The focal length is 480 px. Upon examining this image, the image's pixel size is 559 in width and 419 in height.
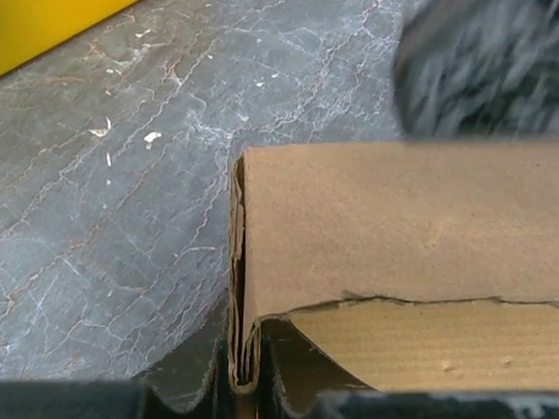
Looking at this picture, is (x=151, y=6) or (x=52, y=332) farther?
(x=151, y=6)

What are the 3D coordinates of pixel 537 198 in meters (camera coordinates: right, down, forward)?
(0.054, -0.002, 0.103)

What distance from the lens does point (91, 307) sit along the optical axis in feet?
0.580

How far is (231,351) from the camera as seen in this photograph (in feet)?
0.313

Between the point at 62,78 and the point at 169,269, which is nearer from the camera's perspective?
the point at 169,269

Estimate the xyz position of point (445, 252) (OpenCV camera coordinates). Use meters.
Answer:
(0.031, 0.008, 0.091)

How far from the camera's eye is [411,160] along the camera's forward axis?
107mm

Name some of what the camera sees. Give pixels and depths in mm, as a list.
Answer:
- doubled cardboard (429, 220): 96 mm

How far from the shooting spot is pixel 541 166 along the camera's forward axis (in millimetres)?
109

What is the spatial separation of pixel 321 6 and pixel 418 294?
0.819ft

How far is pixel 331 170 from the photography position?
0.104 metres

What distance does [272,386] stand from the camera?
2.98 inches

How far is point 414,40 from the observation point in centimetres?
6.0

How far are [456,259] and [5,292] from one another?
165mm

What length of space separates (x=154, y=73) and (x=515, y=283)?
8.35 inches

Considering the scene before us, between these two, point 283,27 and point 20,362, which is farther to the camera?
point 283,27

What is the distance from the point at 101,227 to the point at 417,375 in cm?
14.2

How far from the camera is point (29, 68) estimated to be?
24.3 cm
